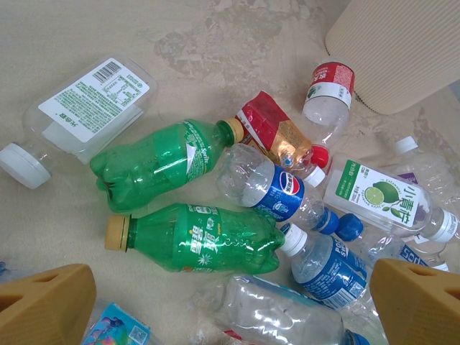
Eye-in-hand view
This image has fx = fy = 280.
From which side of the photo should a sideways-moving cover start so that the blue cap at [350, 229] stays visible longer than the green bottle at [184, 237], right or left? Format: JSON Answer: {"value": "left"}
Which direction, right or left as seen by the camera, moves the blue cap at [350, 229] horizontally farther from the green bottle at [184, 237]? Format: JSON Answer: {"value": "right"}
